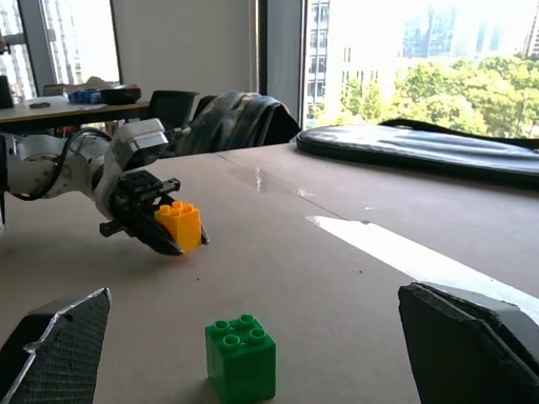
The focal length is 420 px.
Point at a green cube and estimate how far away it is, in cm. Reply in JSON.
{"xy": [239, 346], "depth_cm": 22.9}
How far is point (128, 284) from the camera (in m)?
0.373
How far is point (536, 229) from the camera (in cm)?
43.3
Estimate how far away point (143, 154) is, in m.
0.395
